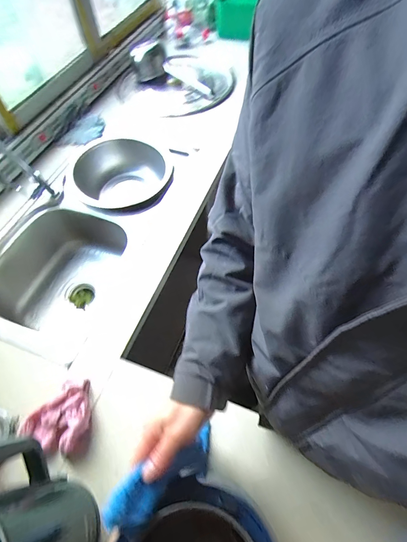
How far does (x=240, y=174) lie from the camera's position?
0.307 metres

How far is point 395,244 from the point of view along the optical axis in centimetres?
17.2

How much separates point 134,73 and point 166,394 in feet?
4.508

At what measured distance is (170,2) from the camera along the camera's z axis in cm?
180.1

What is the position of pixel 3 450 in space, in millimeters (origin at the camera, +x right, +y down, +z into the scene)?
(-247, 222, 349)

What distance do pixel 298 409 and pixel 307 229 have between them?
20.0 cm

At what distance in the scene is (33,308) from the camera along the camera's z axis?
2.807 feet

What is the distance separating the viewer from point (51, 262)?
90.9cm

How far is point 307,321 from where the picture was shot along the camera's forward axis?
22.9 centimetres

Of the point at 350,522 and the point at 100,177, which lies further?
the point at 100,177

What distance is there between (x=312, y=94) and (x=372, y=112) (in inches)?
1.58

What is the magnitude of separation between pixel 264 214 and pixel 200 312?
18.8 centimetres

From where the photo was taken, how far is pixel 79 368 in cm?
59.2

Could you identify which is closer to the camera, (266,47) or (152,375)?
(266,47)

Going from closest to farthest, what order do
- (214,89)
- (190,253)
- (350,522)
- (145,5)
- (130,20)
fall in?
(350,522) → (190,253) → (214,89) → (130,20) → (145,5)

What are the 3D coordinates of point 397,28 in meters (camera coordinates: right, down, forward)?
(0.096, -0.119, 0.152)

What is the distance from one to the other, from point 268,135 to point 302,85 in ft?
0.111

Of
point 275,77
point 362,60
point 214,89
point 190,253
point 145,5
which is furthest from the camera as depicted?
point 145,5

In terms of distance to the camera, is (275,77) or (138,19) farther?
(138,19)

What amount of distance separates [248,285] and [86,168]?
82.9 cm

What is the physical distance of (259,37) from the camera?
0.202m

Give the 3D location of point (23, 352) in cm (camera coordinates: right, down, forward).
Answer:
(-39.1, 17.8, 62.3)

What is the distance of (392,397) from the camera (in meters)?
0.211
